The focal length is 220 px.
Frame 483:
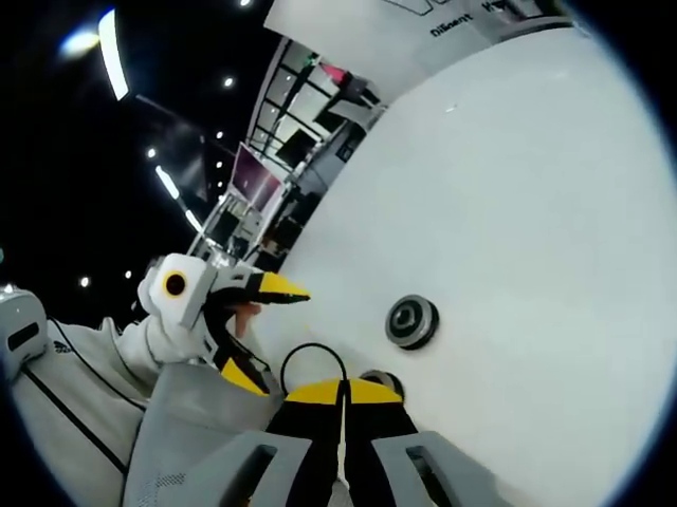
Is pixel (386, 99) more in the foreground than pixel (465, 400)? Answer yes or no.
No
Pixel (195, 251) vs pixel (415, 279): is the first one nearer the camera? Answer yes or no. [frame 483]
No
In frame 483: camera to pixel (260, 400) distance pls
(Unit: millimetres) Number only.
279
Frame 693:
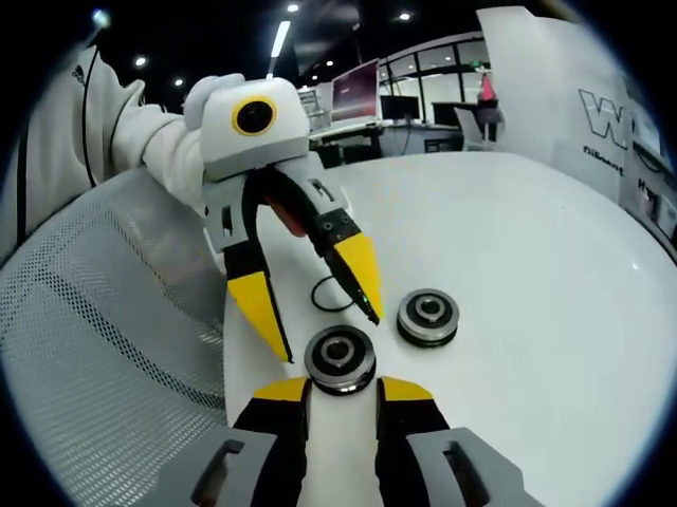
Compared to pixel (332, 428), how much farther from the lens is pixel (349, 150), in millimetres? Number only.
2638
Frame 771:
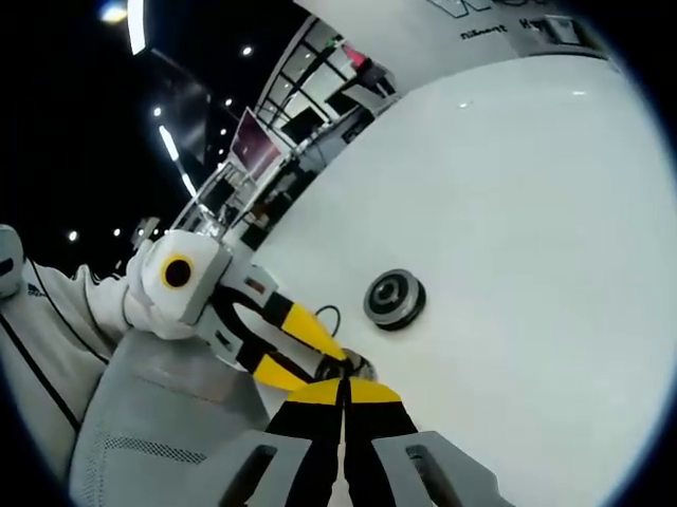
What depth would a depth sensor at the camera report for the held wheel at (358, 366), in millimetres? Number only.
128
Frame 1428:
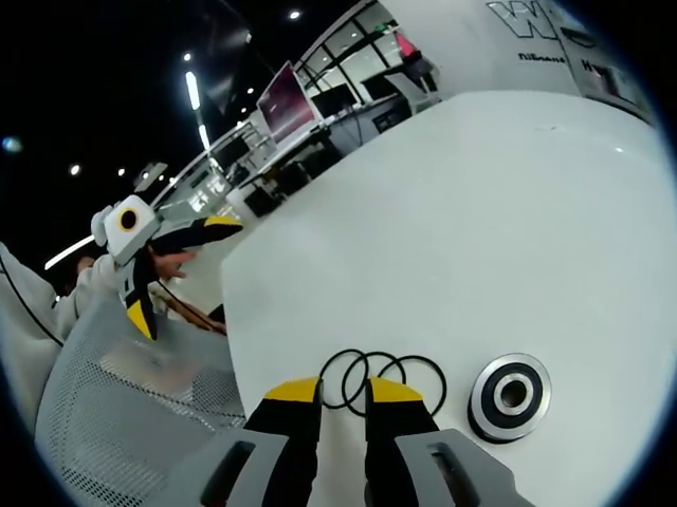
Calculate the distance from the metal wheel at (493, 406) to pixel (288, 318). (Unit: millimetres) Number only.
187
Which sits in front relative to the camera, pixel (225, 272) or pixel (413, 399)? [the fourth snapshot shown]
pixel (413, 399)
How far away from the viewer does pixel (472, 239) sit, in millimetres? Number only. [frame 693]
223
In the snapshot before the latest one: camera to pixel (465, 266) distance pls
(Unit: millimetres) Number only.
138
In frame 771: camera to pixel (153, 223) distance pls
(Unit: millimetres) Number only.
3260
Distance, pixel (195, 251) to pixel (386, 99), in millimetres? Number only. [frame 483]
4965
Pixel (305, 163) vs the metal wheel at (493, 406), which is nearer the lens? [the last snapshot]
metal wheel at (493, 406)
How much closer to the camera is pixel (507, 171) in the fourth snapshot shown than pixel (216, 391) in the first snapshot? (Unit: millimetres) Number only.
73
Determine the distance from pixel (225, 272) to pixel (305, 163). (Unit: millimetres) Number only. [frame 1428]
2754
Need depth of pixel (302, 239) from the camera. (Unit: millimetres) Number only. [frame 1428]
316
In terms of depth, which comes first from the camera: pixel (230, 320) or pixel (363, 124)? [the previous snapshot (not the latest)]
pixel (230, 320)
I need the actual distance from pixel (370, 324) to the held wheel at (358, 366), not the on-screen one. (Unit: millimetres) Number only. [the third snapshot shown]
43
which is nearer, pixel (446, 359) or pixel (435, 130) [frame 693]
pixel (446, 359)
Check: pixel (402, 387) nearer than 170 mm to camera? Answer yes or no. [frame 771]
Yes
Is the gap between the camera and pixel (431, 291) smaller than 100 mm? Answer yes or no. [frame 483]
No
